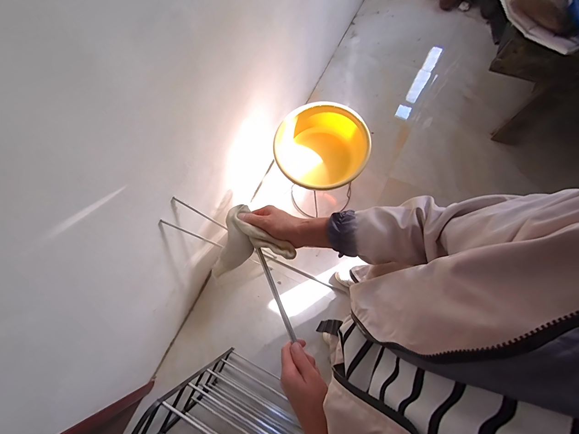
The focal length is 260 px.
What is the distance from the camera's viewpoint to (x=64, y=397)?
2.882 feet

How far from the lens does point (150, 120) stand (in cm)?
79.0

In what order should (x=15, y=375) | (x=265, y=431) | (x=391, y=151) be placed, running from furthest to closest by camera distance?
(x=391, y=151) > (x=265, y=431) > (x=15, y=375)

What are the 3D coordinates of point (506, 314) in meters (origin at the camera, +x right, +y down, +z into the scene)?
(0.156, 0.070, 0.188)

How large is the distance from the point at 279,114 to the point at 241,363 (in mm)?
1296

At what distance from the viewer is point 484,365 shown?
170 mm

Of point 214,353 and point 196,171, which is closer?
point 196,171

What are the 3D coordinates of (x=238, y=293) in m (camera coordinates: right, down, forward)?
(-0.282, 0.421, 1.440)

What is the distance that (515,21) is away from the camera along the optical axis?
1.145 m

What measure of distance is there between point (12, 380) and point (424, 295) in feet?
3.412

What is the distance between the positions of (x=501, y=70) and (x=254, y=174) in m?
1.379

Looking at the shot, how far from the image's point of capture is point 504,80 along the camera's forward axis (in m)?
1.443

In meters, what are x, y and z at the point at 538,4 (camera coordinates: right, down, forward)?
(1.079, -0.922, 1.132)

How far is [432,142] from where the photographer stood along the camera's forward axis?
1577mm

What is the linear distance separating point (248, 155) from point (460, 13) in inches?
74.58

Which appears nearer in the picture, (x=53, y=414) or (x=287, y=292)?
(x=53, y=414)

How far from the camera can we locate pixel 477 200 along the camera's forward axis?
35.4 cm

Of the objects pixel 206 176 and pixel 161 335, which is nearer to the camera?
pixel 206 176

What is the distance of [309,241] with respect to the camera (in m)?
0.466

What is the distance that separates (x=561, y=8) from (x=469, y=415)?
1745 millimetres

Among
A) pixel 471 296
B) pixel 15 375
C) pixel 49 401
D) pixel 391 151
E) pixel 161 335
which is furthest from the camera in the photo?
pixel 391 151

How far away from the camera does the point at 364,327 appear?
349 mm

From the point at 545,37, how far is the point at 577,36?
0.122 m
